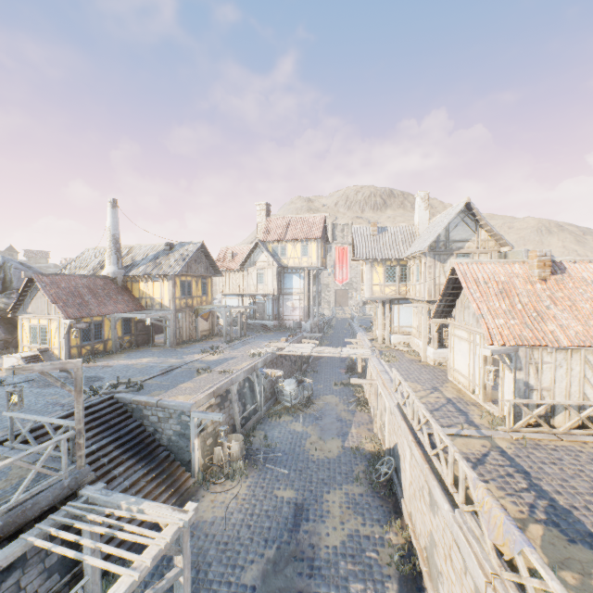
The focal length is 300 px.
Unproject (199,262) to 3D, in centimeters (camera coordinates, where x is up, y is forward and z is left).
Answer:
(309, 2706, 884)

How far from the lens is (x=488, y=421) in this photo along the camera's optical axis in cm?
1057

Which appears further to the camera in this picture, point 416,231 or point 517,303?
point 416,231

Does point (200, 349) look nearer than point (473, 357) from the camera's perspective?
No

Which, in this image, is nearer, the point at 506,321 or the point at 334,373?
the point at 506,321

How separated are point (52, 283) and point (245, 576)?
2051 centimetres

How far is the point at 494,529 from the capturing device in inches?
196

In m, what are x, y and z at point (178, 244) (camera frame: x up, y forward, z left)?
(4.76, 26.94, 10.73)

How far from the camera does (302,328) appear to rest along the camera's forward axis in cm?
3278

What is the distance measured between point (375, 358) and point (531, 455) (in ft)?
36.5

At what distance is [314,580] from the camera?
8.32 m

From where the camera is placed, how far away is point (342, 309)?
2371 inches

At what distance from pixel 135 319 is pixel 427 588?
2413cm

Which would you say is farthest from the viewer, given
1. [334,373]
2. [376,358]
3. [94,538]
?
[334,373]

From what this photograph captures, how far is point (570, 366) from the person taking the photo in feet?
32.3

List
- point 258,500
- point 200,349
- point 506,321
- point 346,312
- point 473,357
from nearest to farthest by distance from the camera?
1. point 506,321
2. point 258,500
3. point 473,357
4. point 200,349
5. point 346,312

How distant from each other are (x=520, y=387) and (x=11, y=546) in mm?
14121

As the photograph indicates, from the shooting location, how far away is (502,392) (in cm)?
1082

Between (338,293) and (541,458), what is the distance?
58.5 m

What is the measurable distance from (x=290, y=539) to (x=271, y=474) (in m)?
3.43

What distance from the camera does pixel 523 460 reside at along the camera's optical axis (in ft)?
27.5

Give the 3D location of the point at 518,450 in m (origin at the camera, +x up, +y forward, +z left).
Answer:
(-4.63, 8.91, -6.67)

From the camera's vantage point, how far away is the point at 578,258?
12289 mm
